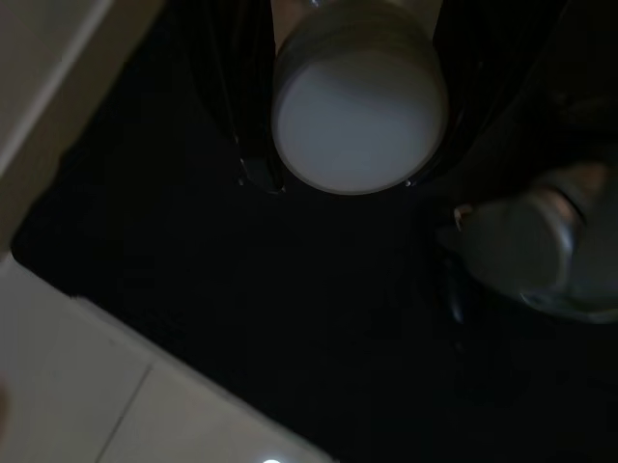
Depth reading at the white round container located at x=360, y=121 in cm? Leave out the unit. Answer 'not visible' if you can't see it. 7.7
